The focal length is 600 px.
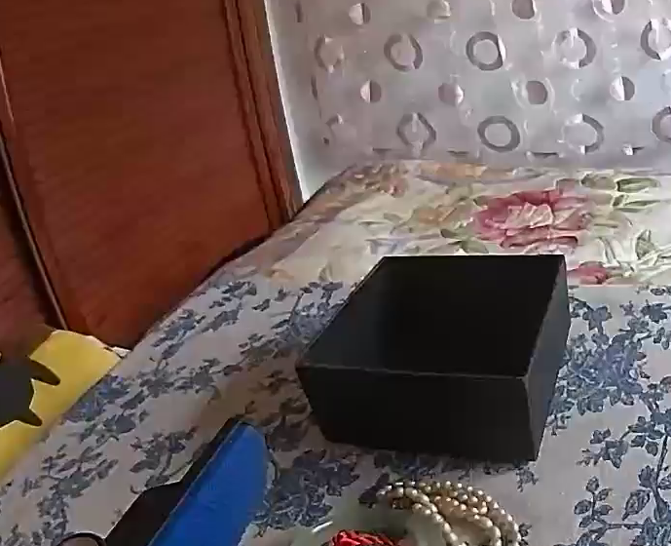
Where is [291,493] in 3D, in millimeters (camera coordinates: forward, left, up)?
(317, 29, -120)

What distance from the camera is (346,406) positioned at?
0.321 m

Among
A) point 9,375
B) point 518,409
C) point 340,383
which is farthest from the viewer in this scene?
point 340,383

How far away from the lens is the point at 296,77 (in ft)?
8.016

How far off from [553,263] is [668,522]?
0.179 metres

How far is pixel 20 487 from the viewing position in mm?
379

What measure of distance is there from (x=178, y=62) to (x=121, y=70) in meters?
0.178

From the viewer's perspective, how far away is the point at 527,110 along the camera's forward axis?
2.087 metres

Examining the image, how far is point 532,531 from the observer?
9.76 inches

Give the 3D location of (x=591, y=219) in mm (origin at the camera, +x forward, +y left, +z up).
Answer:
(1173, -533, 112)

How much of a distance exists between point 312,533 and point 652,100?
2.075m

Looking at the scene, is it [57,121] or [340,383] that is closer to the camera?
[340,383]

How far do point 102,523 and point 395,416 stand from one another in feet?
0.650

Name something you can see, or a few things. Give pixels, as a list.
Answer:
- open black box (440, 358)

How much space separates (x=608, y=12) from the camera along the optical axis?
1791 millimetres

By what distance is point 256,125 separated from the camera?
1.518m

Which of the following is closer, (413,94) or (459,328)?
(459,328)

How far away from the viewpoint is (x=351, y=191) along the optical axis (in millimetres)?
1538
